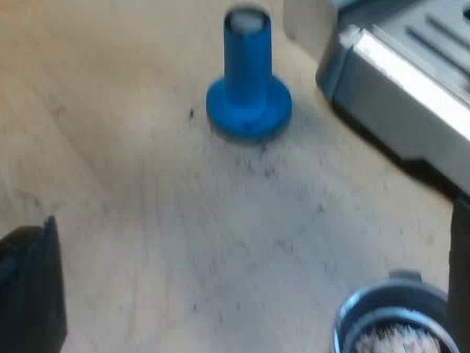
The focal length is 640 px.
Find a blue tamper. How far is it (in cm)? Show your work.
Pixel: (248, 103)
Opposite edges: (249, 6), (249, 138)
Apparent span = 138 - 6 = 132 px
Actual span ≈ 7.4 cm
Depth = focal length · actual span / apparent span = 640 · 7.4 / 132 = 35.9 cm
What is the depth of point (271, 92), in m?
0.369
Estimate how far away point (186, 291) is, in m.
0.308
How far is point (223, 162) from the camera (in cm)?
36.0
